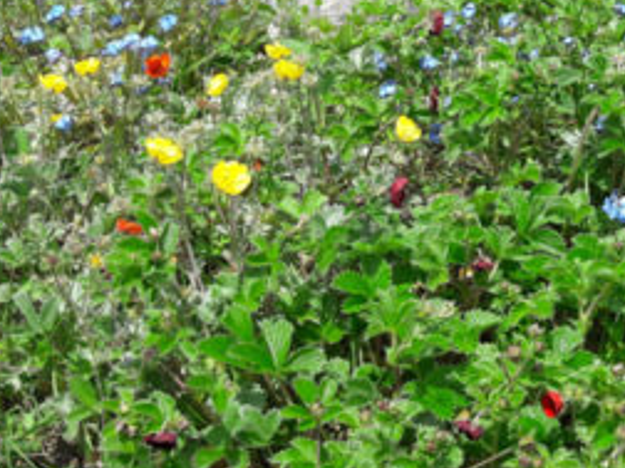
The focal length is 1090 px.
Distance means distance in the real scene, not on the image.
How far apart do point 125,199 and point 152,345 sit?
453 millimetres

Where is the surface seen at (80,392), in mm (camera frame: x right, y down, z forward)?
(-488, 338, 2431)

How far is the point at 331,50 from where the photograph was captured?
10.8 ft

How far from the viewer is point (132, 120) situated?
3.45 metres

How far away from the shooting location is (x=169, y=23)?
367 cm

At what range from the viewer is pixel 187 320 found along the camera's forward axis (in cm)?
250

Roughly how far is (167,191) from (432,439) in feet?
2.78

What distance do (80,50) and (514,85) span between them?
5.32ft

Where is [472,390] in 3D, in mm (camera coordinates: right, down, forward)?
(317, 306, 2137)

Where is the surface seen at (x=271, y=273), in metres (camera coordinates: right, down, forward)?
(-0.09, 0.09, 2.46)

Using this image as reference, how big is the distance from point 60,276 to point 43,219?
30cm

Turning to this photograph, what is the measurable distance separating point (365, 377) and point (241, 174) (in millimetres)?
514

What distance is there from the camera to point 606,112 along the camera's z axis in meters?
2.71

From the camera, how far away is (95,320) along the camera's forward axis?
105 inches

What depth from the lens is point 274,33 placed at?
13.5 ft

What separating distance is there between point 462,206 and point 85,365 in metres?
0.93

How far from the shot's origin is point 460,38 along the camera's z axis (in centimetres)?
334

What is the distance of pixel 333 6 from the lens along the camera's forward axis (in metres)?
4.39
